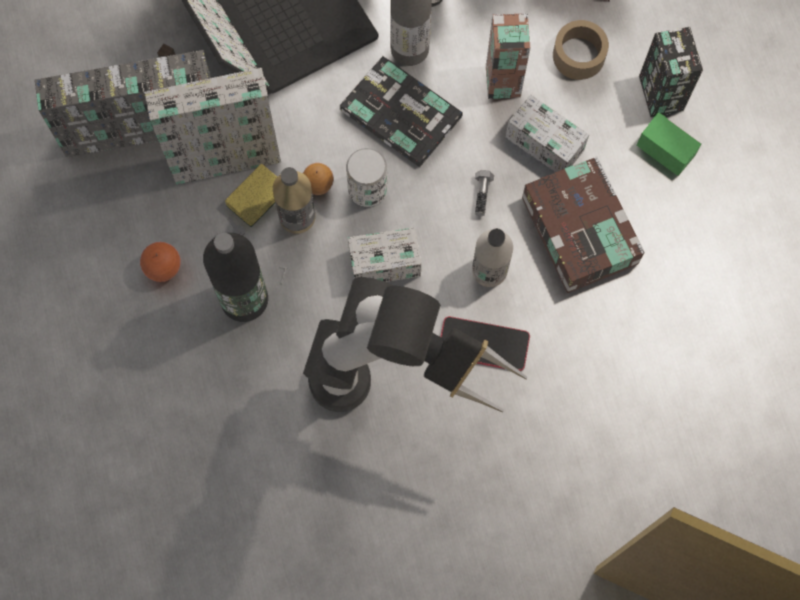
* **measured depth of the bottle @ (x=236, y=276):** 2.2m.
* **viewer distance to the bolt @ (x=482, y=190):** 2.5m.
* **range to the block @ (x=668, y=144):** 2.5m.
* **shallower of the box @ (x=214, y=126) and the spot at (x=769, y=591):** The spot at (x=769, y=591).
* **Euclidean distance the spot at (x=521, y=330) to the block @ (x=668, y=144):** 0.4m.
* **depth of the spot at (x=633, y=529):** 2.4m.
* **depth to the spot at (x=579, y=248):** 2.4m.
* **the spot at (x=57, y=39) depth from viewpoint:** 2.6m.
